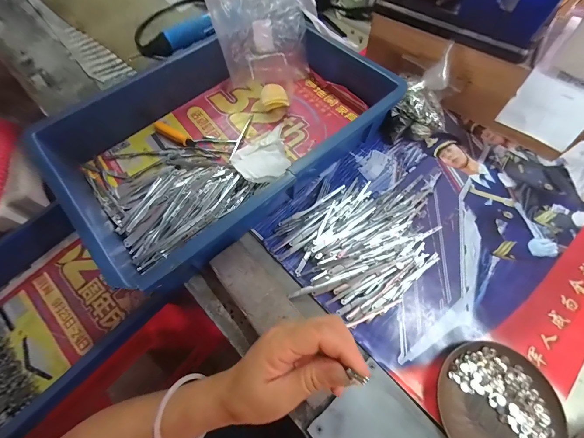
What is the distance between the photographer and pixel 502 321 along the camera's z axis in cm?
31.0

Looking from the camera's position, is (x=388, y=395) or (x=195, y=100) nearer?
(x=388, y=395)

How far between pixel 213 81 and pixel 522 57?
467 millimetres

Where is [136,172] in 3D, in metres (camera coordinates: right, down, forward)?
(-0.230, -0.069, 0.396)

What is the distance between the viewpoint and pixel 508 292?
321 mm

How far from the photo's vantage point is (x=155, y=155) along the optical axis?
1.343ft

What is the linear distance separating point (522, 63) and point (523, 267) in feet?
0.862

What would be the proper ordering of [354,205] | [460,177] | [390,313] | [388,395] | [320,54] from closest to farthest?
[388,395] < [390,313] < [354,205] < [460,177] < [320,54]

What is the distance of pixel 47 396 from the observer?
0.371 metres

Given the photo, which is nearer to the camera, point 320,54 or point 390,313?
point 390,313

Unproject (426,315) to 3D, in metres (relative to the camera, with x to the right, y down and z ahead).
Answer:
(0.156, 0.112, 0.311)

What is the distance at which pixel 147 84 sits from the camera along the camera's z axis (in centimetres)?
42.0

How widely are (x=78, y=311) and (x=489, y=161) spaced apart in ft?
2.403

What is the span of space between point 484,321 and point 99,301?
60.2 centimetres

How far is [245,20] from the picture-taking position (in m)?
0.407

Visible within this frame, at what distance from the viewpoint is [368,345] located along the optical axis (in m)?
0.296

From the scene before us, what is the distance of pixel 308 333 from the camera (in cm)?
19.3

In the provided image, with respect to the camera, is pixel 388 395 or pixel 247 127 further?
pixel 247 127

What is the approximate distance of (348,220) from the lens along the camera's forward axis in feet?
1.128

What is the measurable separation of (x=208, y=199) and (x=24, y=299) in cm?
46.6

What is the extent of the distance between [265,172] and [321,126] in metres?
0.141

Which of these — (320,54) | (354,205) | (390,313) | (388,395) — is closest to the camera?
(388,395)

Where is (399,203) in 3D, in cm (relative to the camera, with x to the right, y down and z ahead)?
(14.6, -2.2, 36.3)
